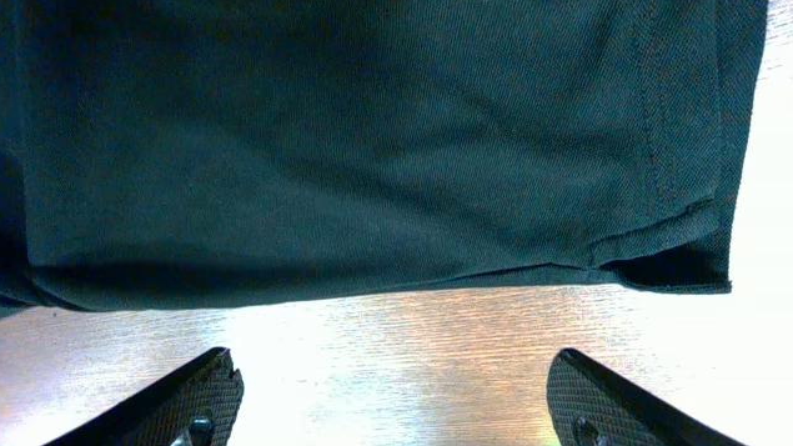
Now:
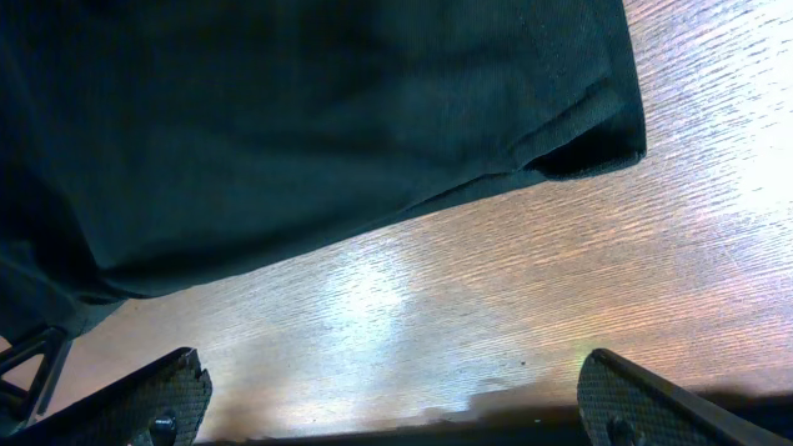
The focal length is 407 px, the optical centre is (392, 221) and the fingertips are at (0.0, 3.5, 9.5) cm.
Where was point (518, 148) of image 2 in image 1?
[599, 246]
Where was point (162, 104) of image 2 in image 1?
[194, 94]
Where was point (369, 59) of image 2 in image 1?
[468, 116]
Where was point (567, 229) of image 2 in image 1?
[608, 330]
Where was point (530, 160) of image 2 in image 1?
[608, 261]
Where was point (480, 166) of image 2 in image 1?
[549, 254]
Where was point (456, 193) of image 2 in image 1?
[513, 274]
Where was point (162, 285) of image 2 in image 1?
[107, 300]
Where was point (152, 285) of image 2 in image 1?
[94, 297]
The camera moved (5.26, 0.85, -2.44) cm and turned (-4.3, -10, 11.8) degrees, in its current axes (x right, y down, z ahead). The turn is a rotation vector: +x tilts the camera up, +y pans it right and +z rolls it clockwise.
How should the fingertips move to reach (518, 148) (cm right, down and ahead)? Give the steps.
Same point in image 1: (599, 246)
Lens distortion: small
With the camera's turn undone = (599, 246) rotated by (4.3, 10, -11.8) degrees = (696, 161)
Shift in x = 696 − 518 = 178 px
Pixels from centre = 696 − 392 = 304 px
Depth = (focal length × move right − pixels from centre × move ahead) ÷ shift = (407 × 5.26 − 304 × (-2.44)) ÷ 178 = (2140.82 − (-741.76)) ÷ 178 = 2882.58 ÷ 178 = 16.2 cm
Right of the camera = (x − centre x) × depth ÷ focal length = (518 − 392) × 16.2 ÷ 407 = 5.0 cm
Down from the camera = (y − centre y) × depth ÷ focal length = (148 − 221) × 16.2 ÷ 407 = -2.9 cm
Offset = (right, down, depth) − fingertips = (5.0, -2.9, 16.2) − (0.0, 3.5, 9.5) = (5.0, -6.4, 6.7) cm
Between the fingers? no
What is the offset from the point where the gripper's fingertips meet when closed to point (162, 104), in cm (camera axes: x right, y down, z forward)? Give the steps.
Same point in image 1: (194, 94)
Lens distortion: small
With the camera's turn undone = (194, 94) rotated by (4.3, 10, -11.8) degrees = (249, 105)
Shift in x = 249 − 162 = 87 px
Pixels from centre = 249 − 392 = -143 px
Depth = (focal length × move right − pixels from centre × move ahead) ÷ shift = (407 × 5.26 − (-143) × (-2.44)) ÷ 87 = (2140.82 − 348.92) ÷ 87 = 1791.9 ÷ 87 = 20.6 cm
Right of the camera = (x − centre x) × depth ÷ focal length = (162 − 392) × 20.6 ÷ 407 = -11.6 cm
Down from the camera = (y − centre y) × depth ÷ focal length = (104 − 221) × 20.6 ÷ 407 = -5.9 cm
Offset = (right, down, depth) − fingertips = (-11.6, -5.9, 20.6) − (0.0, 3.5, 9.5) = (-11.6, -9.4, 11.1) cm
Between the fingers? no
